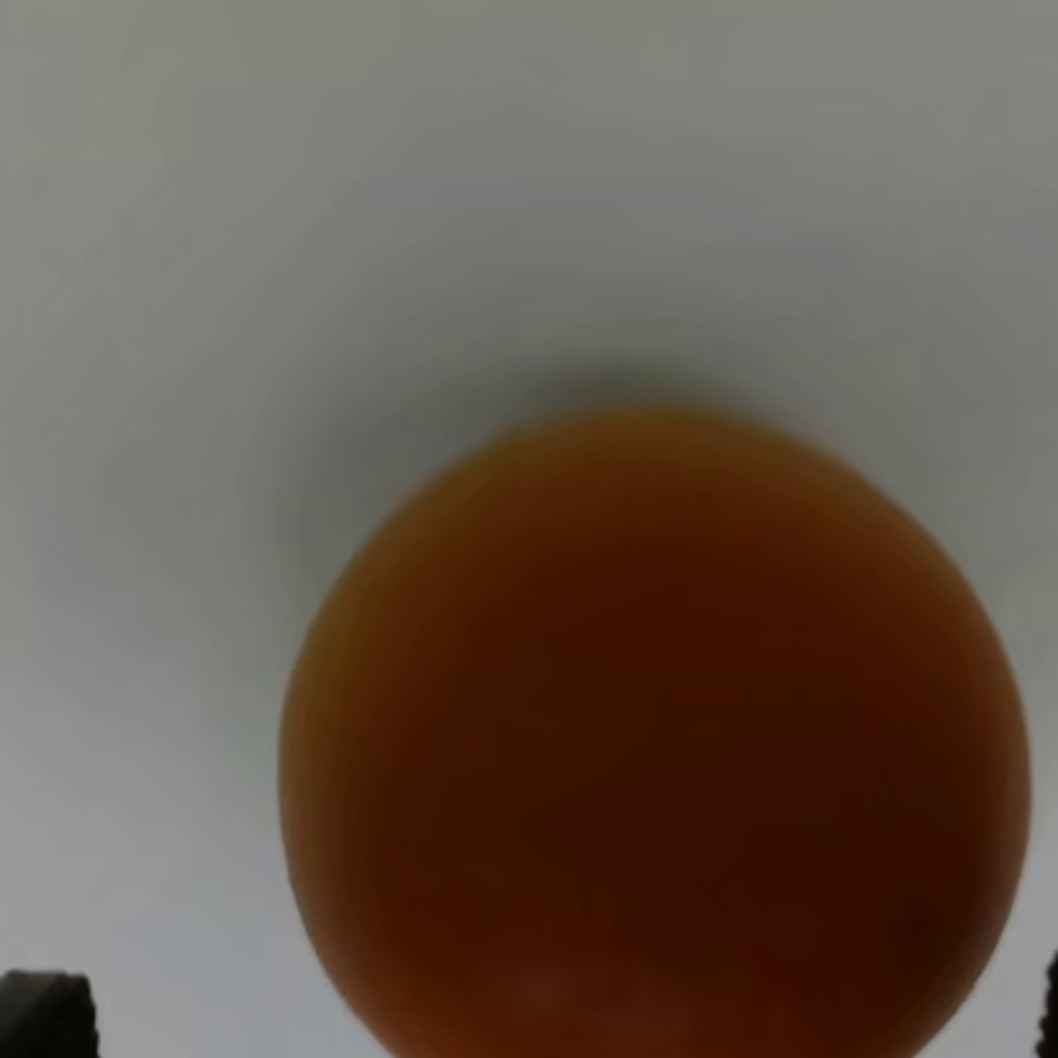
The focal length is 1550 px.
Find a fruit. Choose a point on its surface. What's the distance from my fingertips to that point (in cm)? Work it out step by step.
Where the fingertips would meet: at (577, 1002), depth ≈ 12.4 cm
Fruit: at (656, 799), depth ≈ 11.2 cm
Forward = object depth − fingertip depth = 11.2 − 12.4 = -1.2 cm
Right of the fingertips ≈ 0.5 cm
Down from the fingertips ≈ -1.7 cm
Total distance = √(forward² + right² + down²) = √((-1.2)² + 0.5² + (-1.7)²) = 2.1 cm
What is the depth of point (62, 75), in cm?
13.3
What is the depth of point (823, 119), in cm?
13.5
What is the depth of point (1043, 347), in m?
0.144
